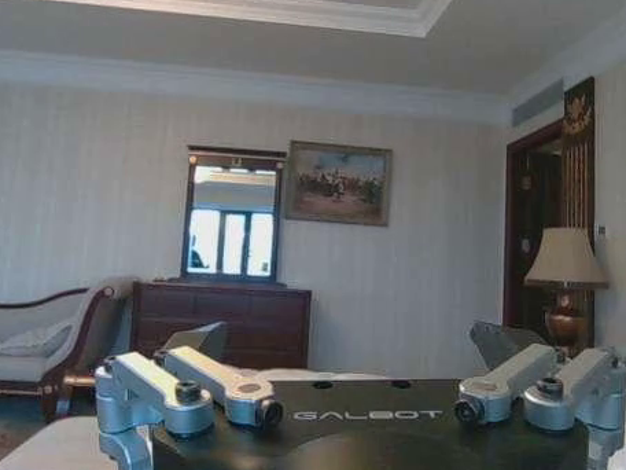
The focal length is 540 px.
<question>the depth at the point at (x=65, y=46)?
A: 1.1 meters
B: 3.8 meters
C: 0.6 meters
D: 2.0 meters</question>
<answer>B</answer>
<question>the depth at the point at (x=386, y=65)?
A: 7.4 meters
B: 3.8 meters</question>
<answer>B</answer>
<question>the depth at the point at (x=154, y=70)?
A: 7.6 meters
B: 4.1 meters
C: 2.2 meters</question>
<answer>B</answer>
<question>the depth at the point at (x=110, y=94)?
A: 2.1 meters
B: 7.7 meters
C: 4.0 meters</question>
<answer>C</answer>
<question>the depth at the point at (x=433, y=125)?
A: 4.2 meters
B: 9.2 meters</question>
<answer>A</answer>
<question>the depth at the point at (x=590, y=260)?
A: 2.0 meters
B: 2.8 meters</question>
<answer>B</answer>
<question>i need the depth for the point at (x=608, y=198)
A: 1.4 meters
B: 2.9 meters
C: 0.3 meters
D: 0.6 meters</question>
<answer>B</answer>
